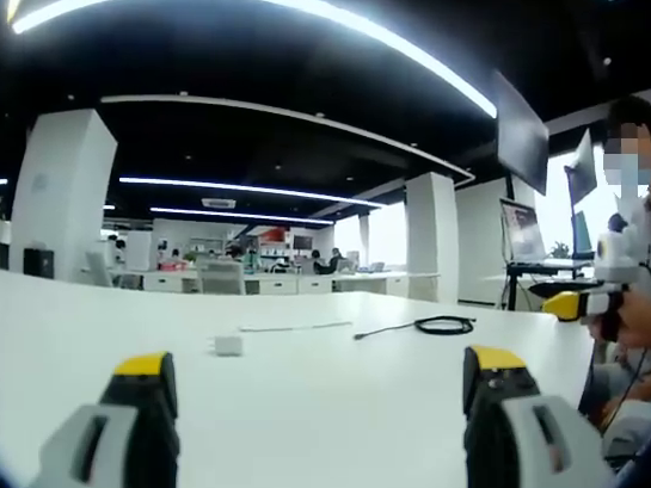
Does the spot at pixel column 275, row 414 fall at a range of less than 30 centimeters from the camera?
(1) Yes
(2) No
1
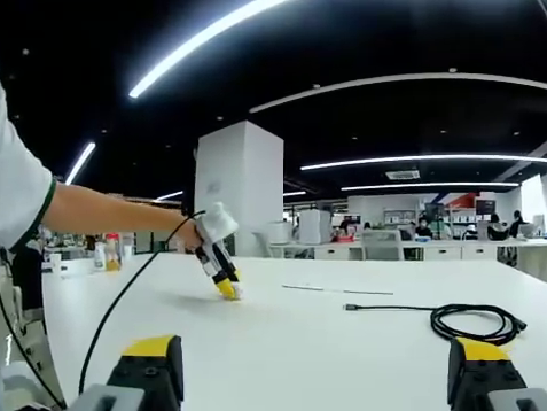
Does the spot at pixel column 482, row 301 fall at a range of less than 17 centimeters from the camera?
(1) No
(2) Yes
1
